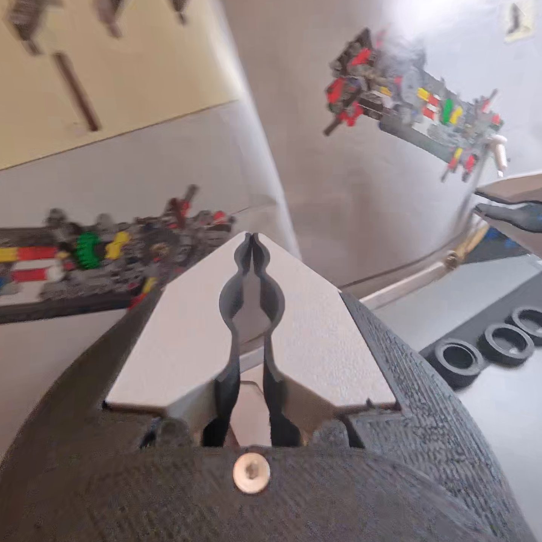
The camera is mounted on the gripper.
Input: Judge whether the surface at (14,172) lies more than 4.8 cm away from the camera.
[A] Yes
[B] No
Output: [A] Yes
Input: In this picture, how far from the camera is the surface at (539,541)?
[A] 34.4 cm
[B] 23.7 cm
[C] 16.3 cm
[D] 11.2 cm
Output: [B] 23.7 cm
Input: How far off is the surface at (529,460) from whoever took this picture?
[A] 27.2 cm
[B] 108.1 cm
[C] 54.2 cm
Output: [A] 27.2 cm
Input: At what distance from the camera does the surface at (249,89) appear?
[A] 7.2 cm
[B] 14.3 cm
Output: [B] 14.3 cm
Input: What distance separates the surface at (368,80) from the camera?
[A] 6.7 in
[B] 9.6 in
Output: [A] 6.7 in
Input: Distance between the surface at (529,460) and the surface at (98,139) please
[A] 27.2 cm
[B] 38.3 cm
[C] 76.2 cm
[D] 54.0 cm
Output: [B] 38.3 cm
